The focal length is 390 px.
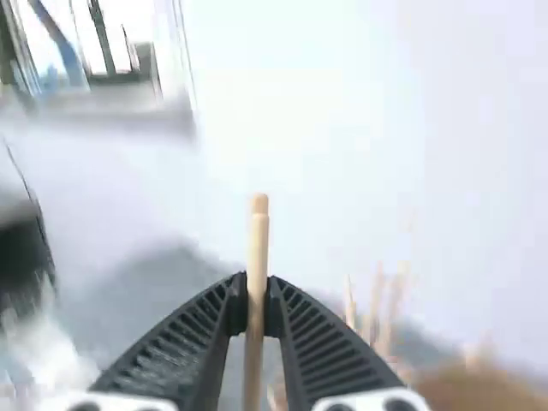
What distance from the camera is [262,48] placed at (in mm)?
475

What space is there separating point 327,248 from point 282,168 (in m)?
0.128

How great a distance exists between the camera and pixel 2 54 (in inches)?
37.32

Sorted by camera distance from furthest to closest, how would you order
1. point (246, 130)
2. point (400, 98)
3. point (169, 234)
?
point (169, 234) → point (246, 130) → point (400, 98)

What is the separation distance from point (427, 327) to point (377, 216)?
15.4cm

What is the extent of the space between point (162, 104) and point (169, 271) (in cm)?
27.0

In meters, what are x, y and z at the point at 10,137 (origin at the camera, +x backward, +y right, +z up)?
(-1.055, -0.743, 0.189)

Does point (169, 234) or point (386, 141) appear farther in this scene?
point (169, 234)

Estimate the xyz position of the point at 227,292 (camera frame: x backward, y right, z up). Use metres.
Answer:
(-0.113, -0.016, -0.025)

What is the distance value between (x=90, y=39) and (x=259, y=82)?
0.381m

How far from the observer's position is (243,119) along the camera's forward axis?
1.750ft

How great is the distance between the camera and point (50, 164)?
95.3 centimetres

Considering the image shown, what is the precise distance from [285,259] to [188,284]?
15.2 centimetres

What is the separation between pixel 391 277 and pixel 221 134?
1.022 feet

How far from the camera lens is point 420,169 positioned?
16.32 inches

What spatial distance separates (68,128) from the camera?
82.7 cm

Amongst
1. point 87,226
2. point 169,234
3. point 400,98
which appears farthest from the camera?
point 87,226

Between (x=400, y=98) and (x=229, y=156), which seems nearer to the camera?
(x=400, y=98)

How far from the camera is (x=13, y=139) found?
1040 mm

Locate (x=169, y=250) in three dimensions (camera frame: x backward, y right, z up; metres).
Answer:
(-0.680, -0.199, -0.077)

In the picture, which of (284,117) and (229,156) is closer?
(284,117)

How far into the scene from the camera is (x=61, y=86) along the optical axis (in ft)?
2.619

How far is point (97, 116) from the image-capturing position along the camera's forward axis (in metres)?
0.745
